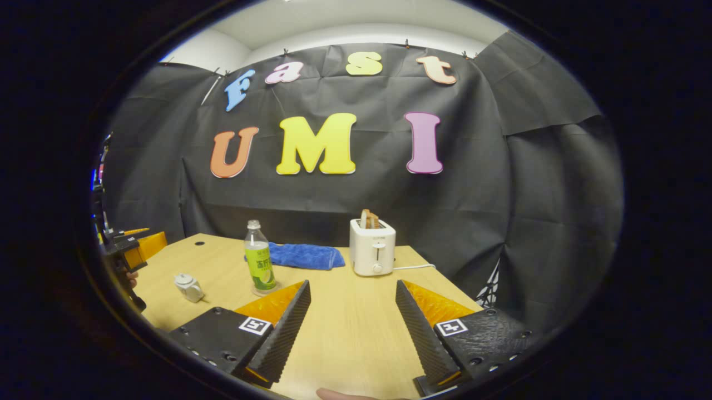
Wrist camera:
| sensor-to-white toaster near (372, 253) distance | 54.7 cm. |
| larger camera distance the point at (395, 146) or the round coaster near (259, 292) | The point at (395, 146). |
| the bottle near (260, 266) depth from viewpoint | 39.8 cm. |
